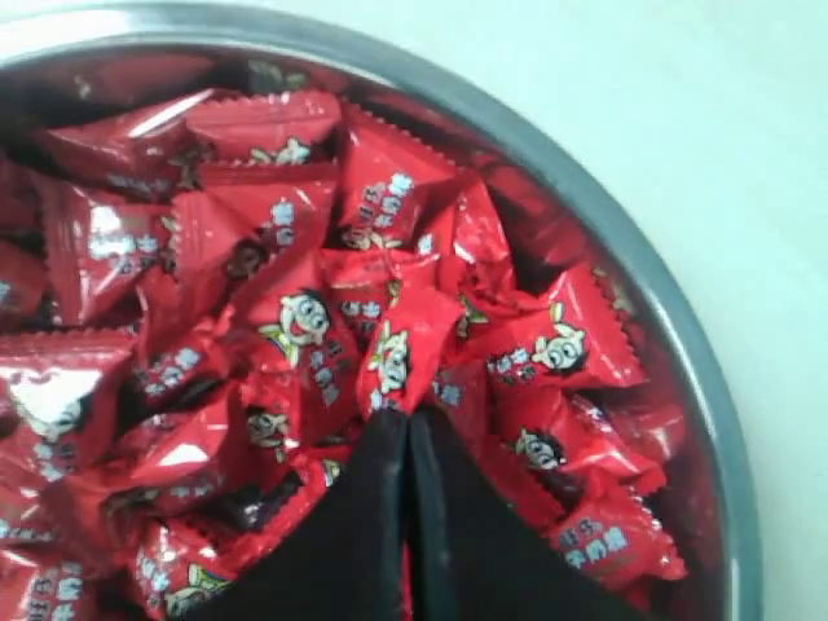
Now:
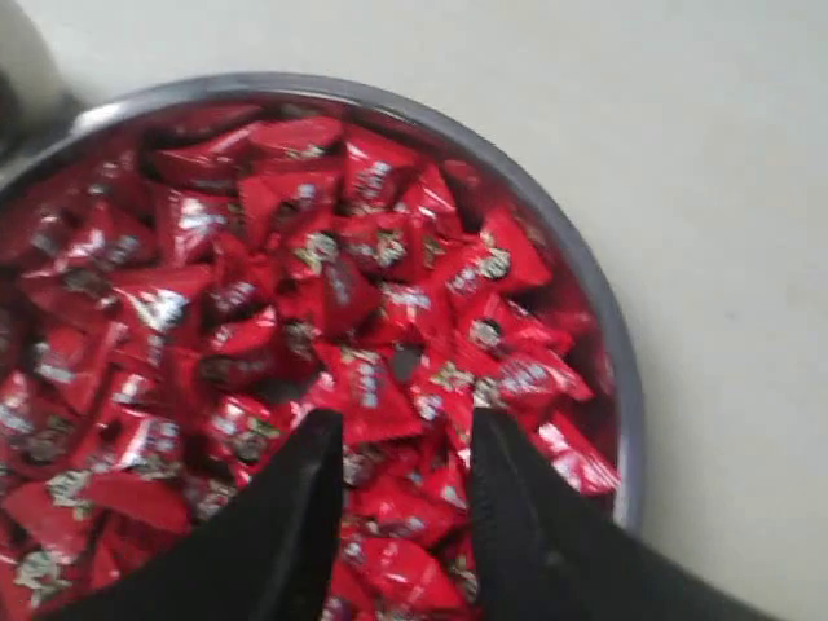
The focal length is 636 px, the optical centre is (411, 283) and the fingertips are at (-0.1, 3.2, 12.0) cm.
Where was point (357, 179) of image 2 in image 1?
[363, 197]
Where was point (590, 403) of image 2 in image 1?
[681, 578]
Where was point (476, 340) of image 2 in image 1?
[523, 456]
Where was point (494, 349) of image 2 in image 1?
[549, 474]
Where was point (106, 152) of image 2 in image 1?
out of view
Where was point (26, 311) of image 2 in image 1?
out of view
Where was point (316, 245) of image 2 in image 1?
[293, 315]
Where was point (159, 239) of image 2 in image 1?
[53, 273]
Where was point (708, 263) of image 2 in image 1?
out of view
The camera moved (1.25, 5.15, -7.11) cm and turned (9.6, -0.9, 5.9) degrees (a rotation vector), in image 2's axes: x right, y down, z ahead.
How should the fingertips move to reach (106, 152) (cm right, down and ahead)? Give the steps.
Same point in image 1: out of view, so can't triangulate
Estimated depth ≈ 20.0 cm
Right of the camera = (x - centre x) × depth / focal length = (106 - 411) × 20.0 / 636 = -9.6 cm
Down from the camera = (y - centre y) × depth / focal length = (152 - 283) × 20.0 / 636 = -4.1 cm
From the fingertips = (right, down, depth) - fingertips = (-9.6, -4.1, 20.0) - (-0.1, 3.2, 12.0) = (-9.5, -7.3, 8.0) cm
Between the fingers? no
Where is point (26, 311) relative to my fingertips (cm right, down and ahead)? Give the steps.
Same point in image 1: out of view, so can't triangulate
Estimated depth ≈ 20.8 cm
Right of the camera ≈ -12.4 cm
Down from the camera ≈ 0.9 cm
From the fingertips = (right, down, depth) - fingertips = (-12.4, 0.9, 20.8) - (-0.1, 3.2, 12.0) = (-12.3, -2.3, 8.8) cm
Between the fingers? no
